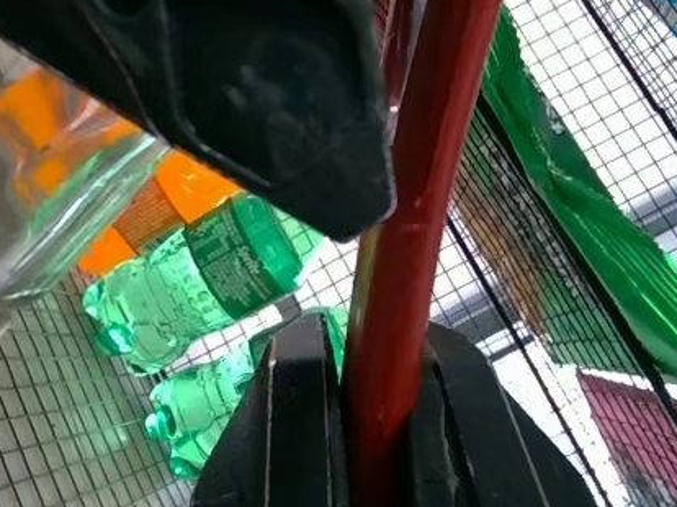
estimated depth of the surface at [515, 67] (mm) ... 208
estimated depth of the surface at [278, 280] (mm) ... 335
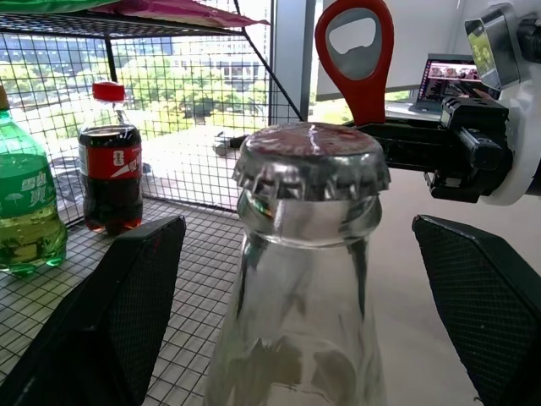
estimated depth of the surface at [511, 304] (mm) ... 62
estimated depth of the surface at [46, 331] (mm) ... 56
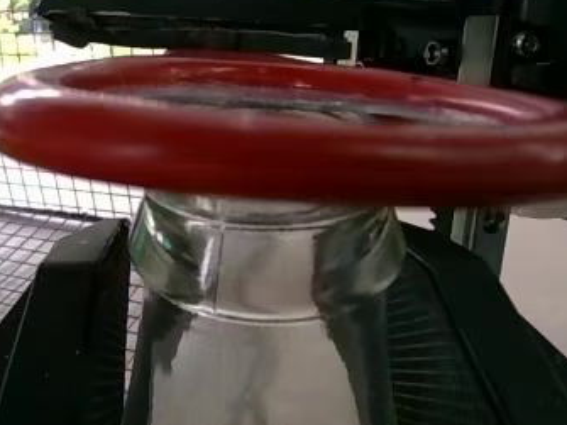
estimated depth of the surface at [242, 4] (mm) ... 99
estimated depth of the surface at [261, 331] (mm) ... 76
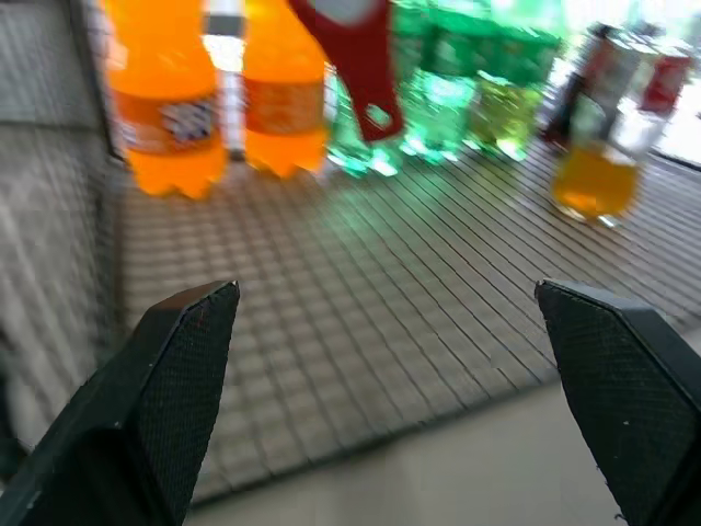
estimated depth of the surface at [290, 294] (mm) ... 210
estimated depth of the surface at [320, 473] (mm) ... 137
